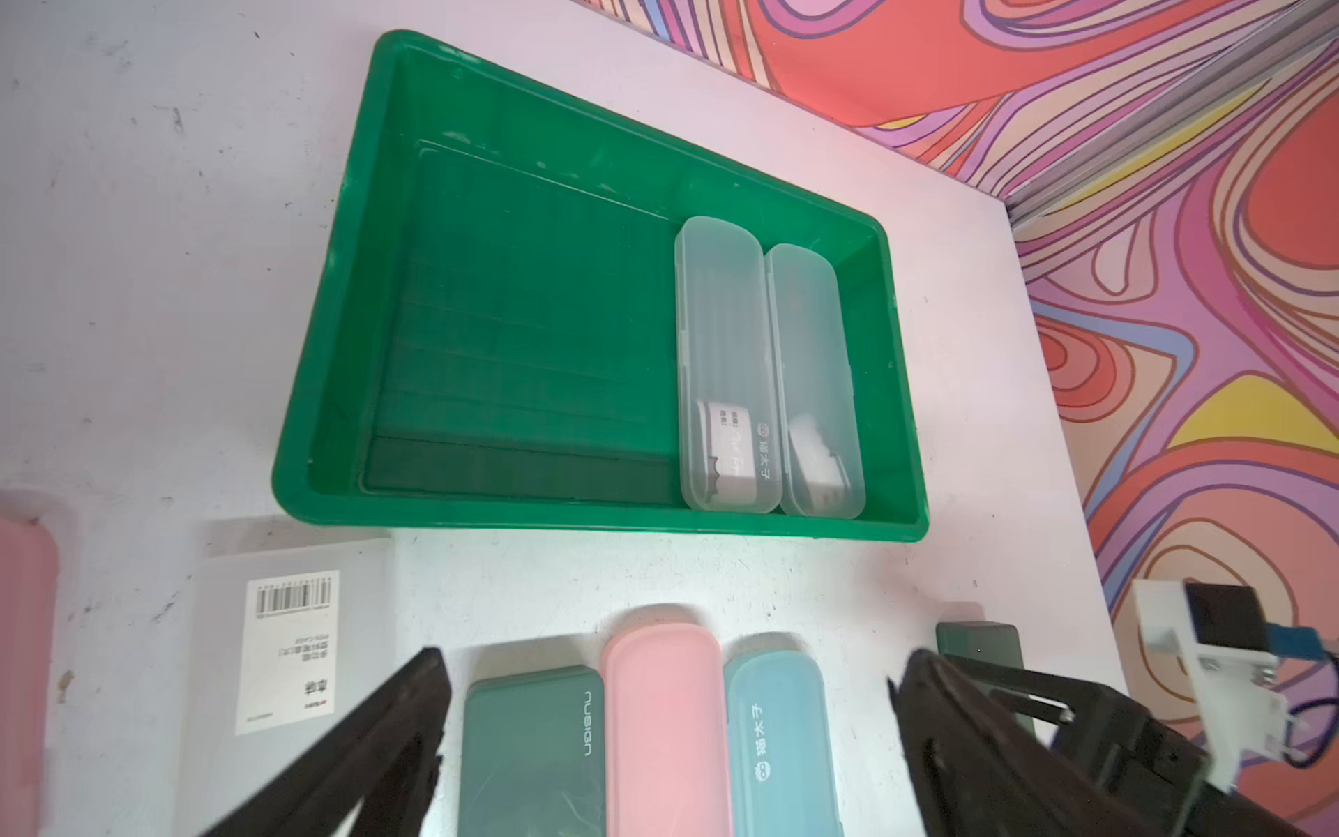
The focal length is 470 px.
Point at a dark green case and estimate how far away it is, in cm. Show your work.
Location: (532, 754)
Opposite edges: (462, 751), (604, 751)
Size in pixels = 604 - 462 = 142 px
Actual size ~ 6.8 cm
Depth = focal length * actual size / size in pixels = 470 * 6.8 / 142 = 22.5 cm
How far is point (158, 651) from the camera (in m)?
0.199
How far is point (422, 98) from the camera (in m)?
0.277
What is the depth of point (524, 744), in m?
0.226
